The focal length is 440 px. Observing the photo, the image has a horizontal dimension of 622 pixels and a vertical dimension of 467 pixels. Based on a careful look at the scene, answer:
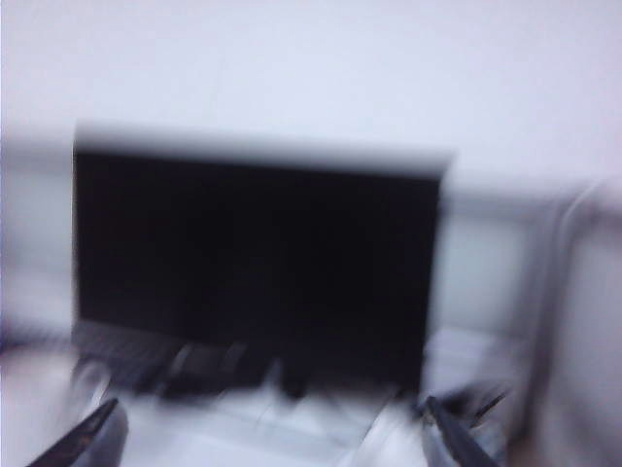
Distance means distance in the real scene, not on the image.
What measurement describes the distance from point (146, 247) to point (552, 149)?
0.641 m

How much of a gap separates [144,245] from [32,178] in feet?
1.474

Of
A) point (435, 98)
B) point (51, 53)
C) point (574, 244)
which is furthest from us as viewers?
point (51, 53)

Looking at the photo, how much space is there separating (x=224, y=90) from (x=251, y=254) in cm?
35.5

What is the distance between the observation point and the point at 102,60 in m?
0.857

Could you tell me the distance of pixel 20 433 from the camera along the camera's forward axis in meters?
0.578

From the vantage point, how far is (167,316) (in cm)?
66.5

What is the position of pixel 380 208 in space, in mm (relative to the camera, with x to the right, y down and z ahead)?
(81, -30, 558)

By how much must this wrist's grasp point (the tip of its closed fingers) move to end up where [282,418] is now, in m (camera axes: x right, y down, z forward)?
(-0.043, 0.245, 0.574)

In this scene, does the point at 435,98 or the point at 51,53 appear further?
the point at 51,53

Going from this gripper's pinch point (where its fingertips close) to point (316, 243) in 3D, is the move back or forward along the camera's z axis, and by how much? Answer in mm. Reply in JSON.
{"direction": "forward", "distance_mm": 490}

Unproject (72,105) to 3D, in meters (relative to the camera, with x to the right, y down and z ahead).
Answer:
(-0.486, -0.252, 0.885)

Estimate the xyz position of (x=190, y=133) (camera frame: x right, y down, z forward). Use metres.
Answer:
(-0.236, -0.184, 0.831)

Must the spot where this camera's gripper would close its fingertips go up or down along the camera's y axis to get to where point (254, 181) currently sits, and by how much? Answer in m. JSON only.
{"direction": "up", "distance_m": 0.106}

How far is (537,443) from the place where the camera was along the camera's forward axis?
2.286 ft

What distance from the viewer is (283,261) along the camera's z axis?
1.975 feet

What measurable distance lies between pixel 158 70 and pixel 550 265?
2.490 ft

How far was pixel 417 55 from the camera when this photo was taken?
2.393ft

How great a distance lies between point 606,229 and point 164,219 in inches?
23.32

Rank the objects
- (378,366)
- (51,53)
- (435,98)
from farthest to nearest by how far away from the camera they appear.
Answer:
1. (51,53)
2. (435,98)
3. (378,366)

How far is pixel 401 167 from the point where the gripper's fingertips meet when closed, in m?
0.483

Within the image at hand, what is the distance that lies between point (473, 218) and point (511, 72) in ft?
0.782

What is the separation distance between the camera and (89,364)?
732 mm

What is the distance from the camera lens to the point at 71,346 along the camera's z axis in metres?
0.786

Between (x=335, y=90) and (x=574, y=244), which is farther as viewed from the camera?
(x=335, y=90)

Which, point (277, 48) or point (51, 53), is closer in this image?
point (277, 48)

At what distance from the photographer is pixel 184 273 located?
25.48 inches
